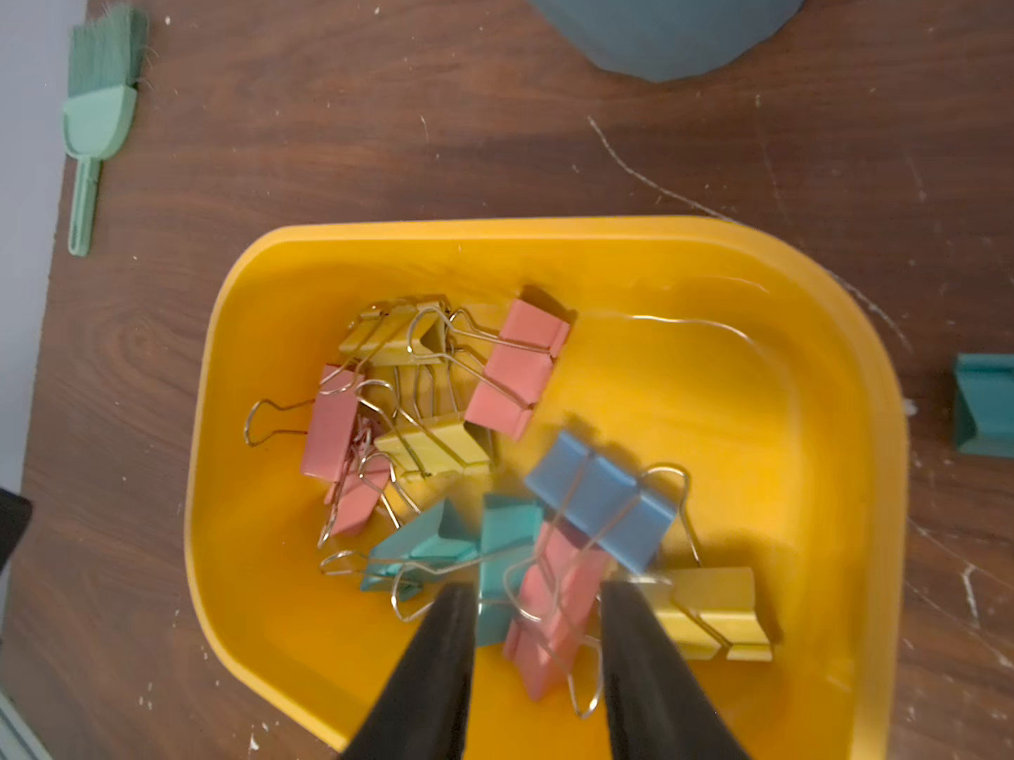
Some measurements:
Operator: The blue clip at <609, 489> — how wide is it in reality? In inches, please. Round it. Answer in a sentence.
Robot: Width-wise, the blue clip at <609, 489> comes in at 1 in.
Operator: Tell me how far into the scene the blue clip at <609, 489> sits, measured from the camera. In inches, please. Round it. Answer in a sentence.
Robot: From the lens, the blue clip at <609, 489> is about 7 in away.
Operator: Could you estimate how far the yellow clip at <703, 606> is from the camera? In inches, please. Round it. Answer in a sentence.
Robot: Relative to the camera, the yellow clip at <703, 606> sits at a depth of 6 in.
